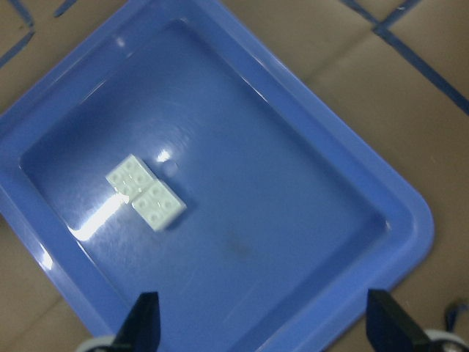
How do I get my jaws over to the white block at column 158, row 205? Need all three directions. I need it in centimetres. Answer in a sentence.
Relative to the jaws and in their own frame, the white block at column 158, row 205 is 7.8 centimetres to the left, 1.8 centimetres up and 13.3 centimetres forward.
